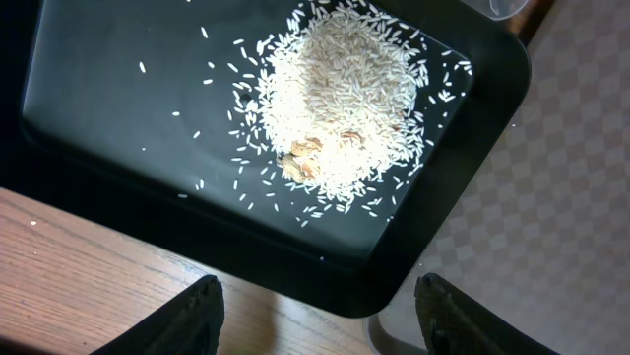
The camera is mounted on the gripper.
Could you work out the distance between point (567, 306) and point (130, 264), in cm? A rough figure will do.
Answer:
35
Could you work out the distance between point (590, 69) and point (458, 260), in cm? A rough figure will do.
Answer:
15
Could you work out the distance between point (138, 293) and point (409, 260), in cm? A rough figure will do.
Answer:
21
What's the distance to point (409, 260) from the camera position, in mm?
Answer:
202
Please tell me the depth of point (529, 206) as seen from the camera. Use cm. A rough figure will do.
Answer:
23
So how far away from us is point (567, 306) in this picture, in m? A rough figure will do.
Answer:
0.26
